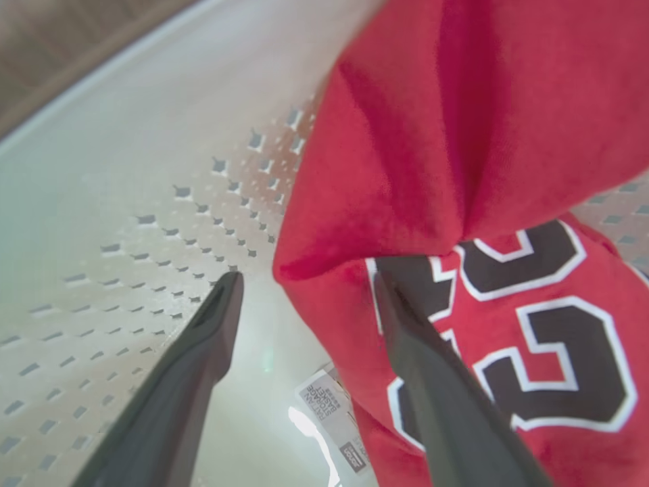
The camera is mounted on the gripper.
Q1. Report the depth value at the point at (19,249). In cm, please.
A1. 9.2 centimetres

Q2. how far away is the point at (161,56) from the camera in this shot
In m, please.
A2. 0.080 metres

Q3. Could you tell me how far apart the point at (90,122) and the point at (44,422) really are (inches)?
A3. 5.6 inches

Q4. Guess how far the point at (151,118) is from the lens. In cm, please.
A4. 9.2 centimetres

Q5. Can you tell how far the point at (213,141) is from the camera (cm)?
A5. 11.5 centimetres

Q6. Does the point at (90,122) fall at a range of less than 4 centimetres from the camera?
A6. no

